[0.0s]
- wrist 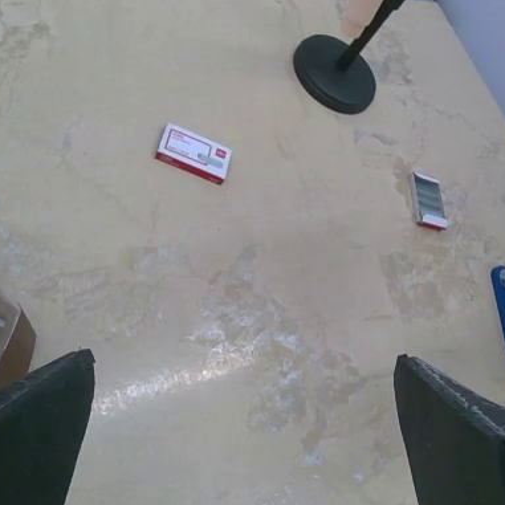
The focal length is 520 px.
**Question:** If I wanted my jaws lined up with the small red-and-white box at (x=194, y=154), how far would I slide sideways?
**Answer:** left by 64 mm

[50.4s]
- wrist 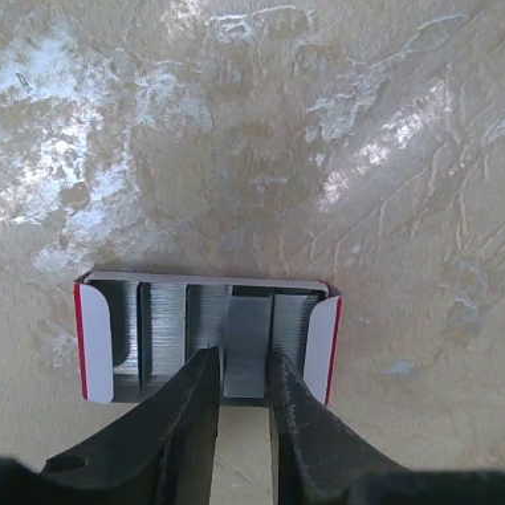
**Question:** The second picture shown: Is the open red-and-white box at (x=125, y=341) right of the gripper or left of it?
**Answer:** left

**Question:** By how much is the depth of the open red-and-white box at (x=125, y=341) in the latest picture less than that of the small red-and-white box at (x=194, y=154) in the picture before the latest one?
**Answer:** 346 mm

